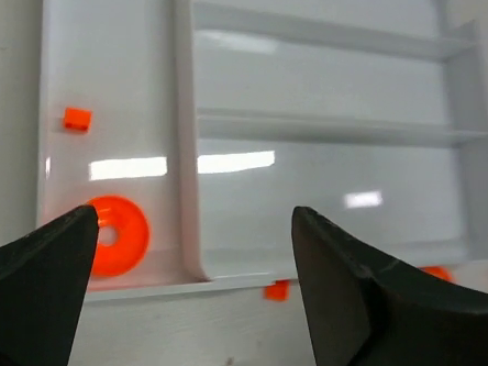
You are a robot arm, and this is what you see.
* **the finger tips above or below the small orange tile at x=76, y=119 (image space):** below
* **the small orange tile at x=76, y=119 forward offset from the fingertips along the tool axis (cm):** 10.7
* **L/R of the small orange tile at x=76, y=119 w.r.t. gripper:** left
